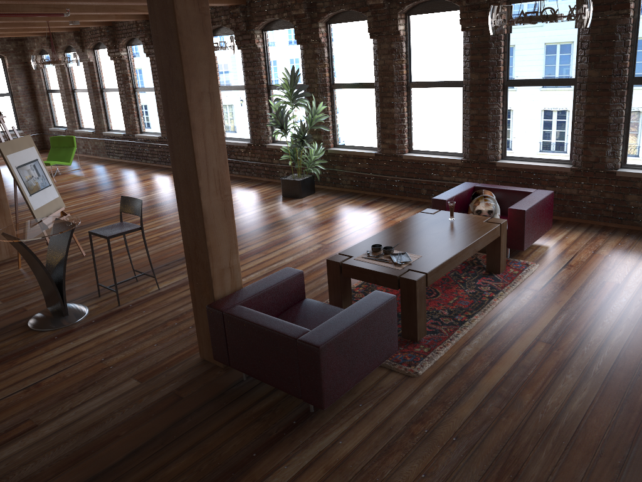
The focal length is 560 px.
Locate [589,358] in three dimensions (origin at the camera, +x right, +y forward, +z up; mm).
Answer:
(1964, 4069, -1045)

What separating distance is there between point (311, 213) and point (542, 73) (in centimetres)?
359

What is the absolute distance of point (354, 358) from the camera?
3628 mm

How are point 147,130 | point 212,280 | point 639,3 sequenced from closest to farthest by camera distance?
point 212,280 < point 639,3 < point 147,130

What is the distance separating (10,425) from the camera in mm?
3783

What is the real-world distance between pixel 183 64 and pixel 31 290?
3793mm

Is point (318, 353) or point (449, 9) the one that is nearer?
point (318, 353)

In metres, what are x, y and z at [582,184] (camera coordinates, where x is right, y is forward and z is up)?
(3.21, 6.82, 0.38)

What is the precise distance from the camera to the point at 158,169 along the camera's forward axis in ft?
40.3

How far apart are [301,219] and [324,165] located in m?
1.85

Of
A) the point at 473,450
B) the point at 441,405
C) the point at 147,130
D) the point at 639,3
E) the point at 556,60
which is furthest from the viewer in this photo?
the point at 147,130

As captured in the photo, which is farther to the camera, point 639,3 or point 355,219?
point 355,219

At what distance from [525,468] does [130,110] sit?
11.9 meters

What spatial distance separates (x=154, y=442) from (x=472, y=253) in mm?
3031

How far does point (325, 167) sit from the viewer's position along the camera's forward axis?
917cm

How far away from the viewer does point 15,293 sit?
19.8 feet

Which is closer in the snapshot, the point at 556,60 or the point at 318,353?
the point at 318,353

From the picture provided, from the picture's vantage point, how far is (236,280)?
4253 millimetres

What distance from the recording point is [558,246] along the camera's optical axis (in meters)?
6.22

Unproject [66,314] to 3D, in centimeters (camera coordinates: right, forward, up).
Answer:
(-239, 523, -94)

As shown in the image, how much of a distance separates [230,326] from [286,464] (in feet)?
3.32

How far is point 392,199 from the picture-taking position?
8598 mm

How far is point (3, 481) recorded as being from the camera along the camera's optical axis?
10.7 feet
